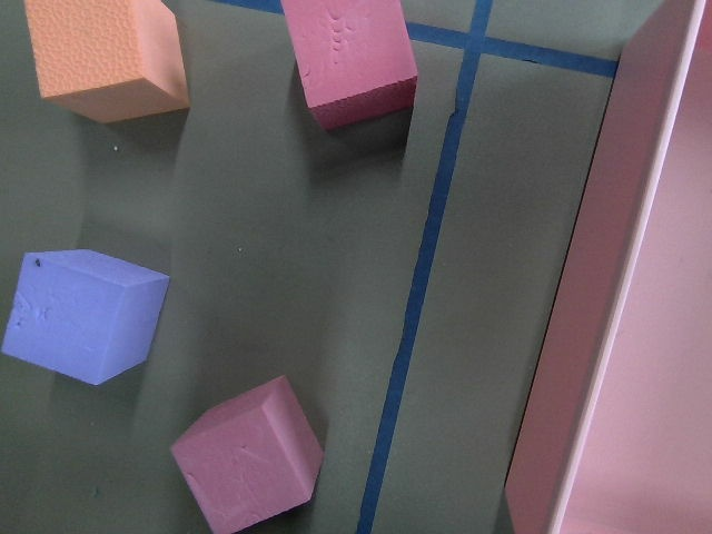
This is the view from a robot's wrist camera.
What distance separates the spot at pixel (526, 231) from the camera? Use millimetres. 324
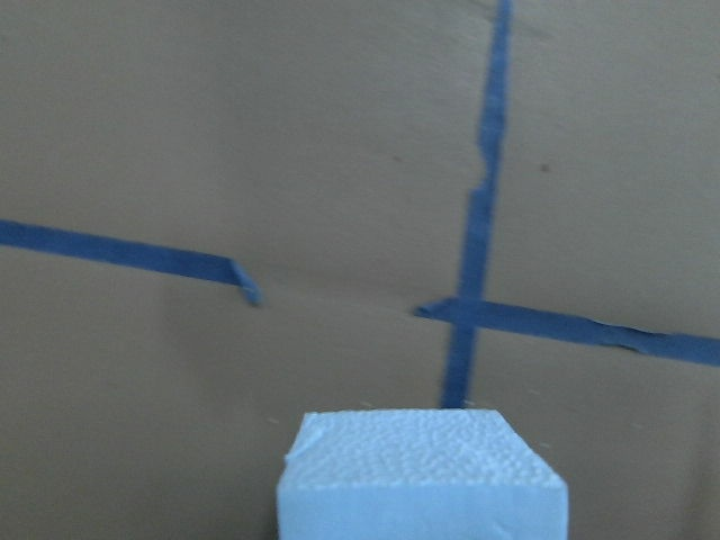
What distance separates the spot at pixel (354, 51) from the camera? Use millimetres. 197
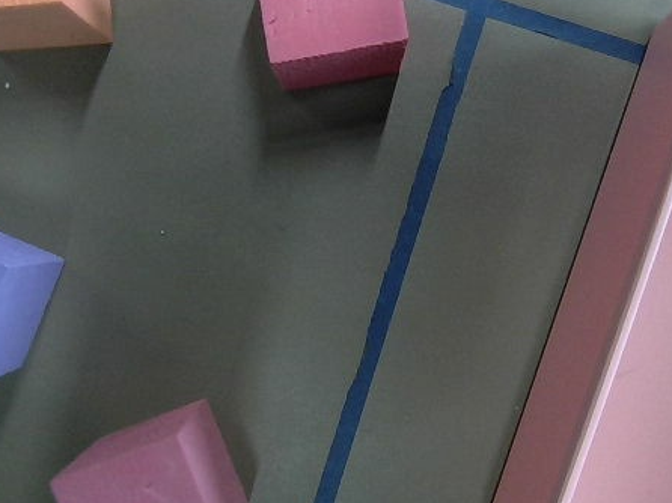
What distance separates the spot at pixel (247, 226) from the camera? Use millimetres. 357
